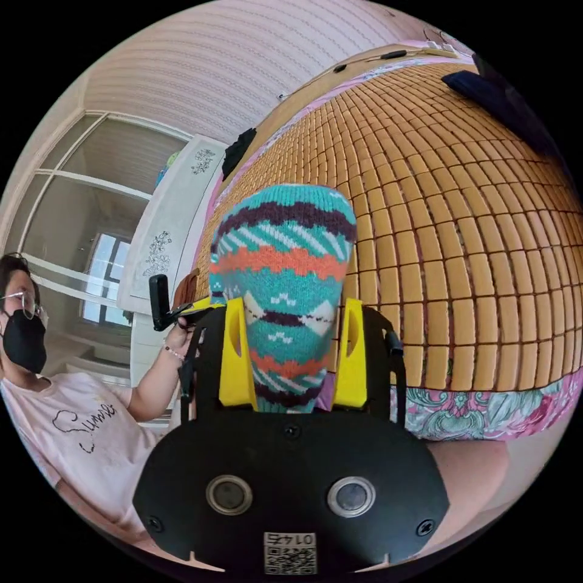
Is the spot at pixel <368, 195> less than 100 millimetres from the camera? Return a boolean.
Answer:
False
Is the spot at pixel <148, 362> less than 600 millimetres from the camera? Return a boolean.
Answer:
False
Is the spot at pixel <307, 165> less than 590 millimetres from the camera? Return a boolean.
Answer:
True
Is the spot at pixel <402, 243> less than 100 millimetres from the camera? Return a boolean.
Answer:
False
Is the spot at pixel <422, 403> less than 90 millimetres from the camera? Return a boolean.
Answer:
False
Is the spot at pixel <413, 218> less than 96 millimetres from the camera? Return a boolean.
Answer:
False
